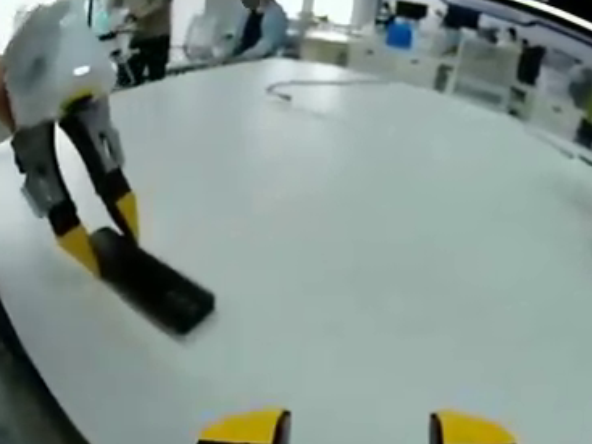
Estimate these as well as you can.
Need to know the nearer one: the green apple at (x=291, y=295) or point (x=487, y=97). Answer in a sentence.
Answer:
I can't find the green apple in this picture.
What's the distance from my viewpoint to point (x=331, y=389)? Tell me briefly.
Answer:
Roughly 18.2 centimetres.
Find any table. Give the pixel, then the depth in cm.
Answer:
(x=418, y=234), 31.4 centimetres
